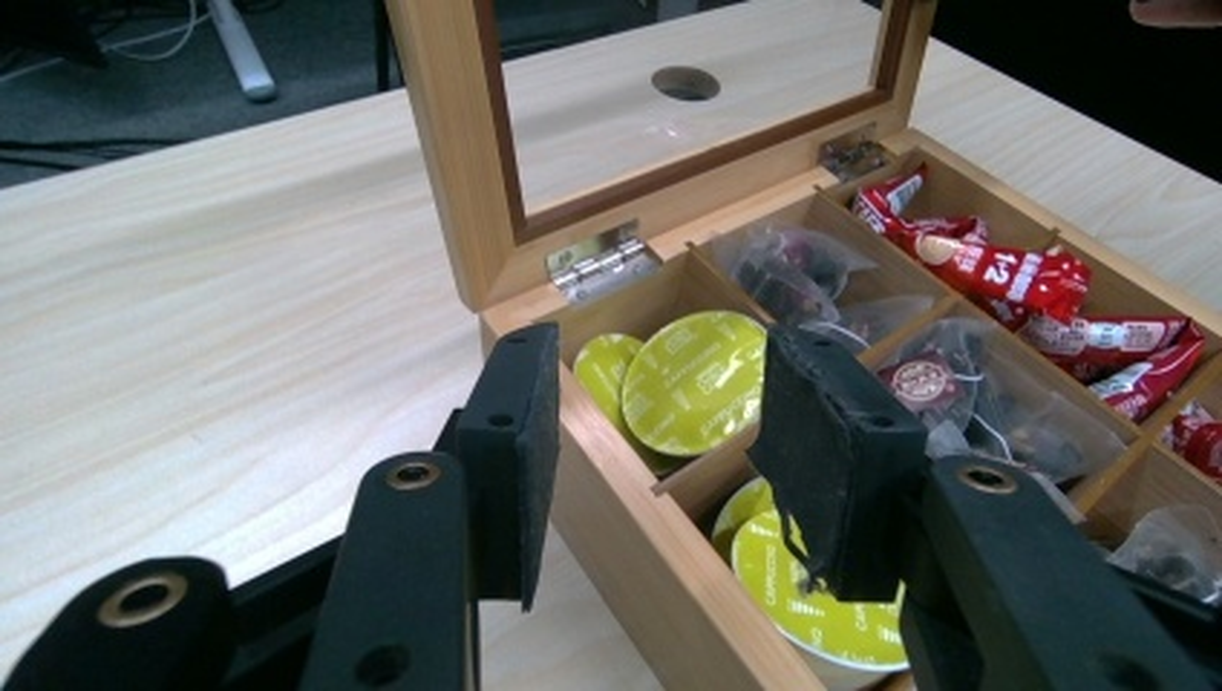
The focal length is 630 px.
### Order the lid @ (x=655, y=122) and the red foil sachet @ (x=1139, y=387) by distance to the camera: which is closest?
The red foil sachet

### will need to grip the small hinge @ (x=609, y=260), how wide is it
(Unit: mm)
18 mm

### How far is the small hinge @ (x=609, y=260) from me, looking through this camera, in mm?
218 mm

